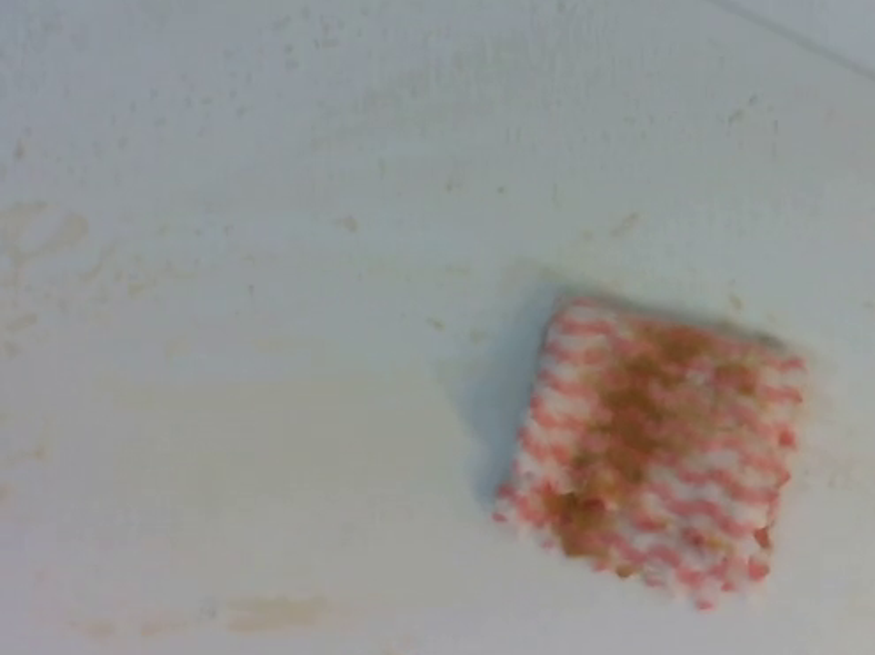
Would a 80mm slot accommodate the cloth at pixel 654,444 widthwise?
No.
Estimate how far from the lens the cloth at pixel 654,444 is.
The cloth at pixel 654,444 sits about 43.7cm away.
